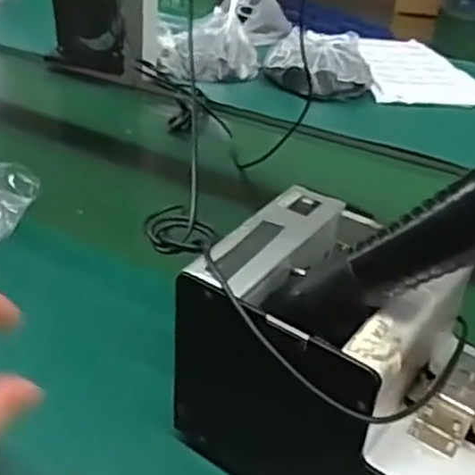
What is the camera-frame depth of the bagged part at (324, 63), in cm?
104.2
